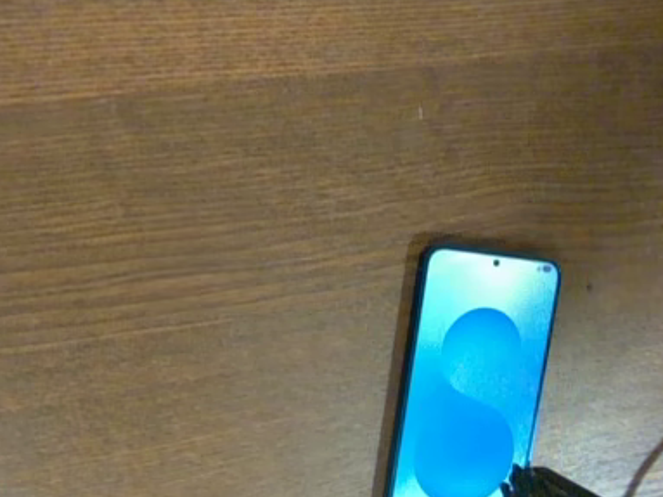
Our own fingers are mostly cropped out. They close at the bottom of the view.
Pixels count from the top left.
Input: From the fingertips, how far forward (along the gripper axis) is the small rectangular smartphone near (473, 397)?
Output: Close to 161 millimetres.
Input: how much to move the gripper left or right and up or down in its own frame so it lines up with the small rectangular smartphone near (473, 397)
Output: Shift 110 millimetres right and 99 millimetres down.
